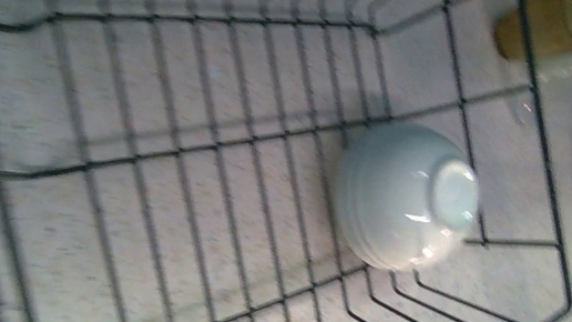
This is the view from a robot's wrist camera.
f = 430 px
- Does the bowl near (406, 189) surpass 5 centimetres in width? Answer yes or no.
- Yes
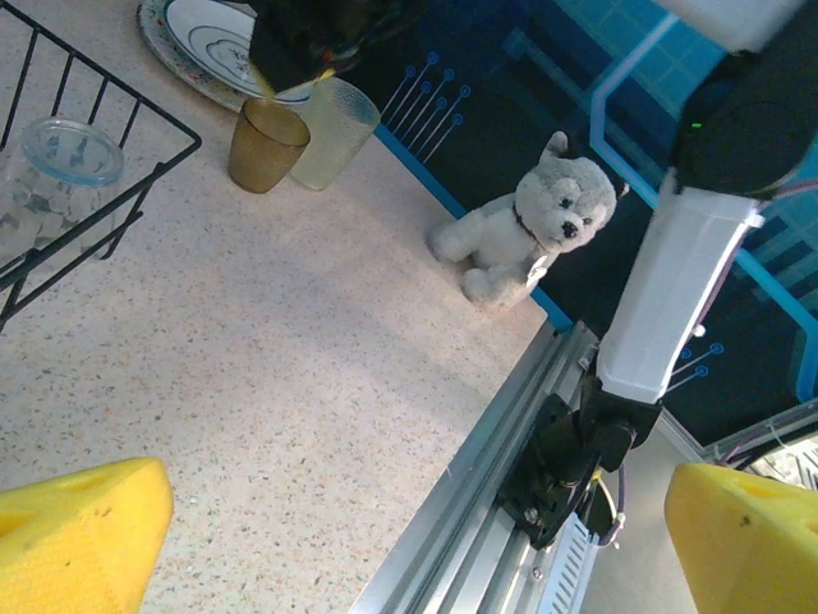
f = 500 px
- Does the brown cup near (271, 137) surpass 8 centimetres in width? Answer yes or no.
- No
